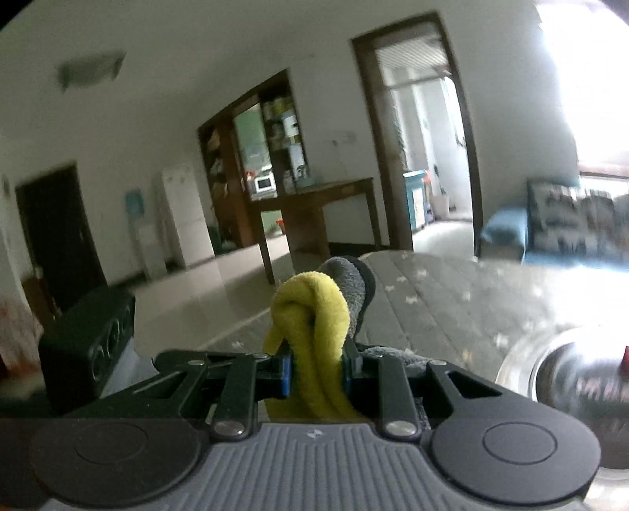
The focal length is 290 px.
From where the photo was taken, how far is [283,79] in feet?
8.207

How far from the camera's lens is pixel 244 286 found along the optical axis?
277.6cm

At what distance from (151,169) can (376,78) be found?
3.130m

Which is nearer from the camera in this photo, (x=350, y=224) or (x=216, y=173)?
(x=350, y=224)

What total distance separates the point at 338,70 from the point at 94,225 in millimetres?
3424

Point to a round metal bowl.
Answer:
(558, 369)

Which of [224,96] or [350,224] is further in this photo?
[224,96]

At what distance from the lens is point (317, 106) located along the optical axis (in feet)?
7.887

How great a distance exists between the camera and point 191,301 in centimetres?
277.5

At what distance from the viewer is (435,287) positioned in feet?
1.634

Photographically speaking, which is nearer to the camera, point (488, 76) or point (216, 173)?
point (488, 76)

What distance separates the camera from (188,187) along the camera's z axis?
358.2 centimetres

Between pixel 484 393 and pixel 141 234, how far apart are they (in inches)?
166.57

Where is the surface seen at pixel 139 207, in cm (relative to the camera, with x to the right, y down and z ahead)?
(-238.1, -88.8, 342.6)

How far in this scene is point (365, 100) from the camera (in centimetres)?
207.1

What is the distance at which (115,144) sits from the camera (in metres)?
2.990

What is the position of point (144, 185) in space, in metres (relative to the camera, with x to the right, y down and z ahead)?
(-2.327, -1.197, 3.421)

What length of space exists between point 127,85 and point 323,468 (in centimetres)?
435.8
